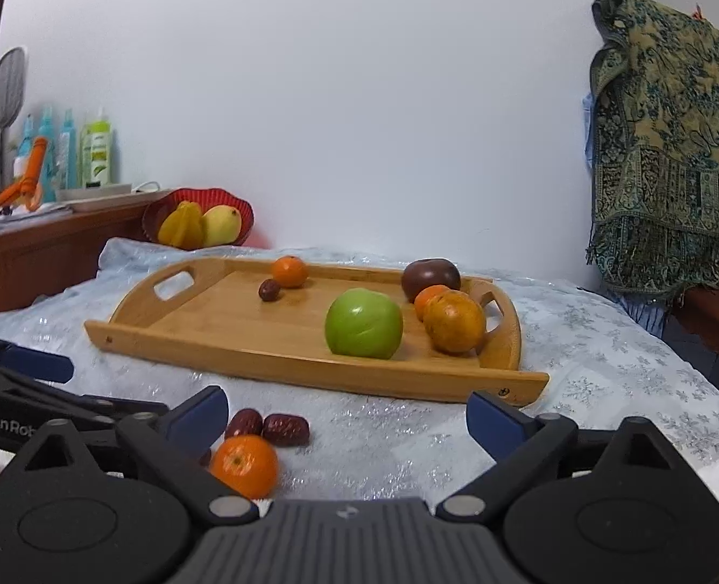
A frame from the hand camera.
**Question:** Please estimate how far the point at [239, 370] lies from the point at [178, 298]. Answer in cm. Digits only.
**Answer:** 16.6

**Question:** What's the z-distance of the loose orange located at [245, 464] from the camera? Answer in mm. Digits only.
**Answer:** 185

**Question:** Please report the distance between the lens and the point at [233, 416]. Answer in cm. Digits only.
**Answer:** 23.4

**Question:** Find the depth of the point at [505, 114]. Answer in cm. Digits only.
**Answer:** 72.4

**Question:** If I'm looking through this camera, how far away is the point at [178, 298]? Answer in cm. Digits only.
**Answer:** 40.4

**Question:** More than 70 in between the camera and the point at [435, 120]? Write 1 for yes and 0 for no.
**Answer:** 0

